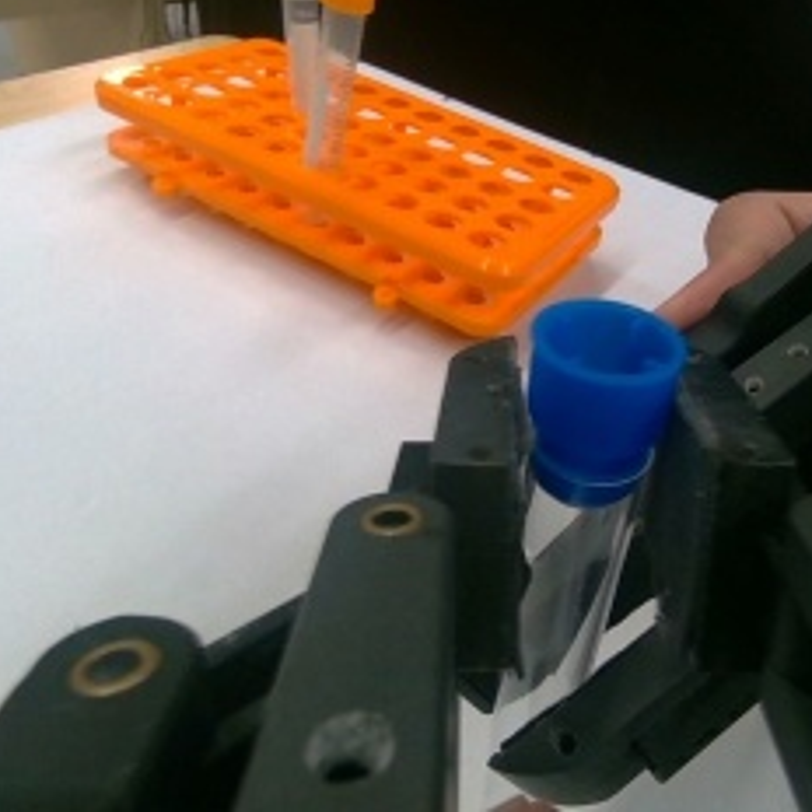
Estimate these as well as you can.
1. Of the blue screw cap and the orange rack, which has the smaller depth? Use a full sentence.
Between the blue screw cap and the orange rack, the one more in the foreground is the blue screw cap.
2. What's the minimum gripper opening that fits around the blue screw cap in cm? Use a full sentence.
Edge to edge, the blue screw cap spans 1.7 cm.
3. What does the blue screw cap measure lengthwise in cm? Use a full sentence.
At full length, the blue screw cap measures close to 2.6 cm.
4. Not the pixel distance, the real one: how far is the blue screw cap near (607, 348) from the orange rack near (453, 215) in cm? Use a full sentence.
A straight line from the blue screw cap near (607, 348) to the orange rack near (453, 215) would be 24.2 cm long.
